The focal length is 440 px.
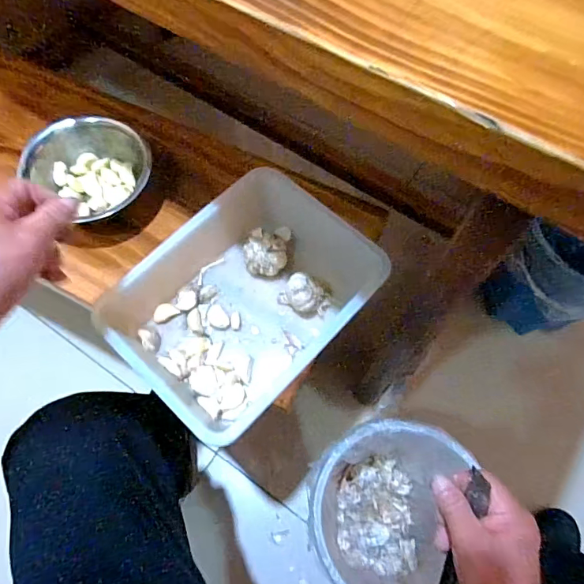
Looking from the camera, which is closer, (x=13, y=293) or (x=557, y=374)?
(x=13, y=293)

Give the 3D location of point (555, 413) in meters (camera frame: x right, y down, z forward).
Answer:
(0.566, 0.263, 0.964)

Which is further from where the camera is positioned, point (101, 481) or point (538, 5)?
point (101, 481)

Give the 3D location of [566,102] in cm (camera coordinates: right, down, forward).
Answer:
(13.1, -9.0, 21.7)

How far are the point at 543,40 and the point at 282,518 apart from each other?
0.805 m

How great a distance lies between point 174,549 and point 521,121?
47.2 cm

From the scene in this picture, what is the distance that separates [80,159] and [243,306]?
313 mm

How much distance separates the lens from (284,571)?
2.532ft

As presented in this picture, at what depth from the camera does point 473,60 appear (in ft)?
0.751

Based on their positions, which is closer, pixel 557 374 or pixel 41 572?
pixel 41 572

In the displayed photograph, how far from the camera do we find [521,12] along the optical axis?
243mm

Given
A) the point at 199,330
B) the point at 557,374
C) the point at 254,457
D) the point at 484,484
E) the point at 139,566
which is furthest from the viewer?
the point at 557,374

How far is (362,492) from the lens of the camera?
2.463ft

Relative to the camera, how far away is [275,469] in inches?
32.71

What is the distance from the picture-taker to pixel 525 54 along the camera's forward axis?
230mm

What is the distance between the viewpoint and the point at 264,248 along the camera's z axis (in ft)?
1.702

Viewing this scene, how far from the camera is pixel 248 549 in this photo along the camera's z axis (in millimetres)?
785

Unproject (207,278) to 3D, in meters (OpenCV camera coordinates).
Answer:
(-0.104, -0.017, 0.541)

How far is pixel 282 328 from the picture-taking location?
0.517 metres

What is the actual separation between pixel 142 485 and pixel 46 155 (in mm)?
424

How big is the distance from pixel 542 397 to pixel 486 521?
2.389ft

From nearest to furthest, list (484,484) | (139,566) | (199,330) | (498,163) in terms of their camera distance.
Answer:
(498,163)
(484,484)
(139,566)
(199,330)

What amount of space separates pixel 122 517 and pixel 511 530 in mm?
355
